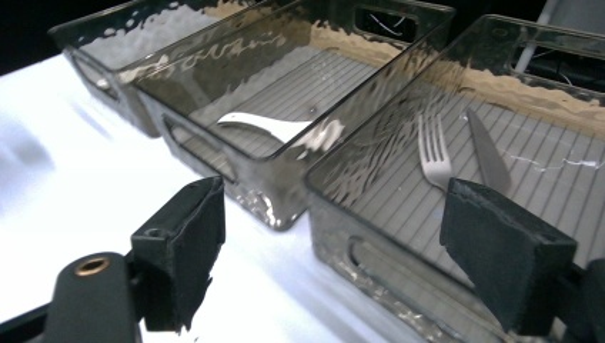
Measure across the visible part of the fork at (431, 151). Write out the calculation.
True size ≈ 2.4 cm
Edges: (420, 155), (446, 148)
Size in pixels = sqrt((446 - 420)^2 + (155 - 148)^2) = 27 px
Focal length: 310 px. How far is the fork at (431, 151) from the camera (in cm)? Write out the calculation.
Depth = focal length * true size / size in pixels = 310 * 2.4 / 27 = 27.6 cm
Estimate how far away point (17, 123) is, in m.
0.35
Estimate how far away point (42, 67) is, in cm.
44.1
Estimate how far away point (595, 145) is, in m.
0.26
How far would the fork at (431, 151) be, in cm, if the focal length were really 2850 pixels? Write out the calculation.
Depth = focal length * true size / size in pixels = 2850 * 2.4 / 27 = 253.3 cm
